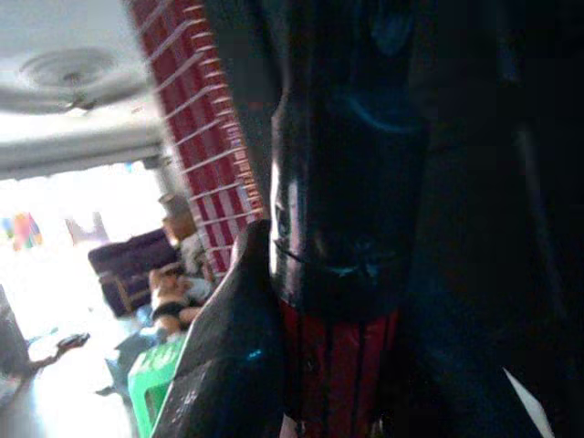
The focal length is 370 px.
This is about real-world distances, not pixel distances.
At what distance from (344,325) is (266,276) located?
0.057 ft

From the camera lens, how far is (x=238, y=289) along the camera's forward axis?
0.213 ft

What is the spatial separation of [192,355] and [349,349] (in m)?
0.025

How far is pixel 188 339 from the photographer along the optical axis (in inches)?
2.45

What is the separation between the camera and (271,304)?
0.209 feet

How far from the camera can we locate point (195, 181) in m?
0.662

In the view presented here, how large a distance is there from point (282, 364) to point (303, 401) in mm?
12

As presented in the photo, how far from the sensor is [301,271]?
5.7cm

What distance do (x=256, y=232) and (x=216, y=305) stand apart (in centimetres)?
1.9

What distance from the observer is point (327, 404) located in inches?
2.58

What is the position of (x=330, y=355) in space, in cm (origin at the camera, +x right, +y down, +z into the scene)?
(0.6, 2.3, 6.1)

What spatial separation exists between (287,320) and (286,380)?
12mm

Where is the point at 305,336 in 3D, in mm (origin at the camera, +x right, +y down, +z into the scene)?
(2, 19, 61)

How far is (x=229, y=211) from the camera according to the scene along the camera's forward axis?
2.051ft

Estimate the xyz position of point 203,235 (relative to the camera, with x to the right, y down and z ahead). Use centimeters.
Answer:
(-16.9, 3.4, 67.9)

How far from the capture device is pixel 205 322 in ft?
0.203

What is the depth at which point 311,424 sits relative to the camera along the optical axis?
68 mm
